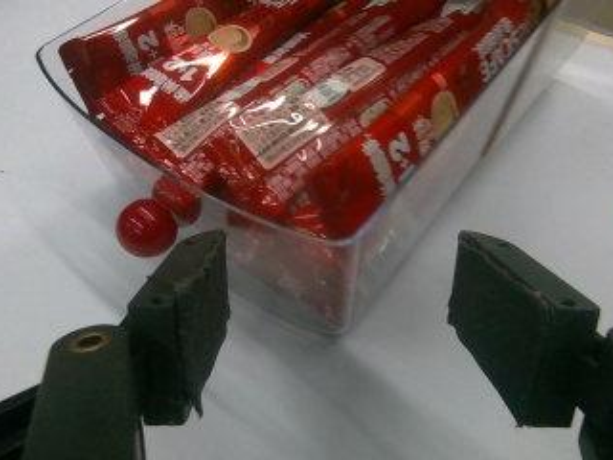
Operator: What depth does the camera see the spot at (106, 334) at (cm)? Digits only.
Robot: 6.6
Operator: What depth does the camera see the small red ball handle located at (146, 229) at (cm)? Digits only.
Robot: 11.7
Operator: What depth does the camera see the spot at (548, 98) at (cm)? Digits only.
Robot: 25.5
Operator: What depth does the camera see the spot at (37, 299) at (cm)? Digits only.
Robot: 13.9
